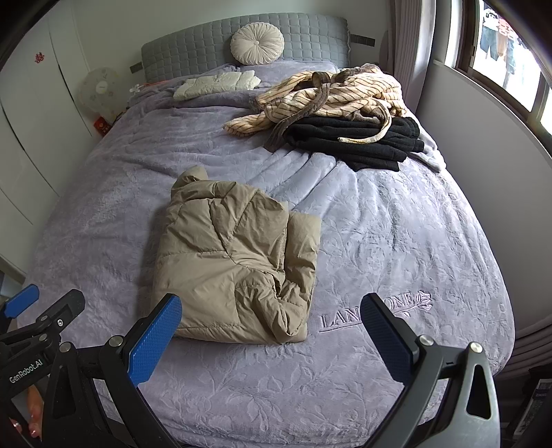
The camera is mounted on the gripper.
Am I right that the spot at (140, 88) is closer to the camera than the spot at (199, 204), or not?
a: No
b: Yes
a
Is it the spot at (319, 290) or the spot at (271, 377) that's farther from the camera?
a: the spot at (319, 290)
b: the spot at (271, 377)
a
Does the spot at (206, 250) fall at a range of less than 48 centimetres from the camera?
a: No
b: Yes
b
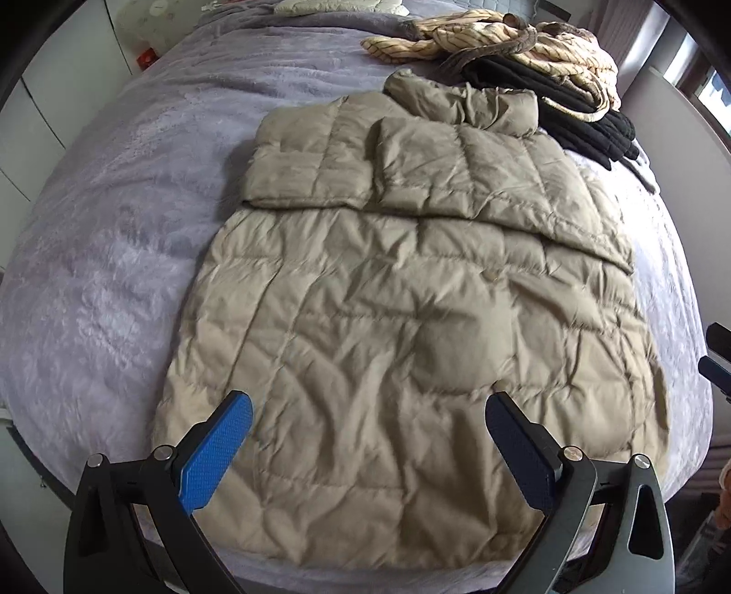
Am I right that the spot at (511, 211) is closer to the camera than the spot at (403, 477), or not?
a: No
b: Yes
a
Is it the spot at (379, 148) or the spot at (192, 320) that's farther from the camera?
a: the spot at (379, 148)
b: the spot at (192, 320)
a
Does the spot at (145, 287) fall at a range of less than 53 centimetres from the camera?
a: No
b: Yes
b
